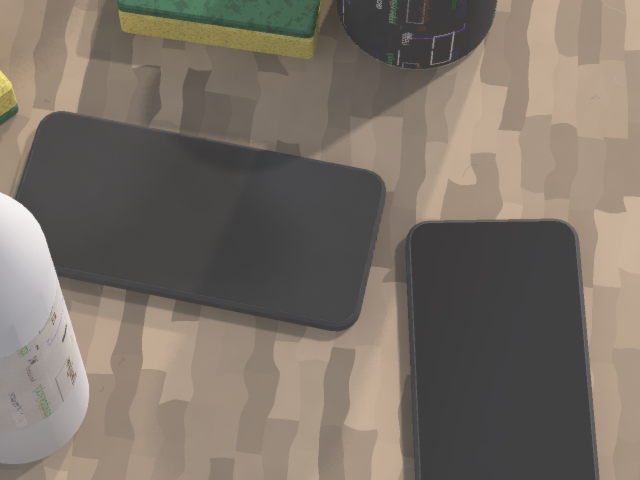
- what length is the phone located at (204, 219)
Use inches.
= 6.2
